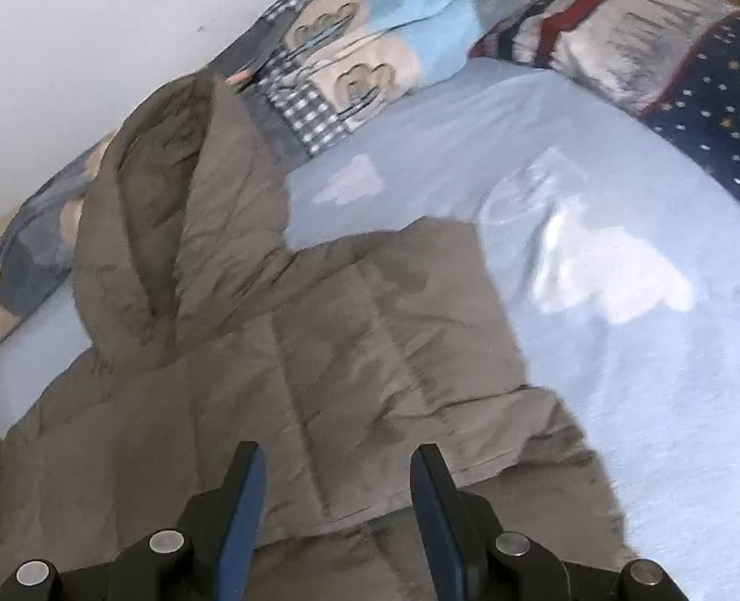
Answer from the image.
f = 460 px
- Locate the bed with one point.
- (718, 418)
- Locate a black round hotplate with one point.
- Not in this picture
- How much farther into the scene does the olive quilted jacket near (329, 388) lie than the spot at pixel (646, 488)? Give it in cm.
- 6.3 centimeters
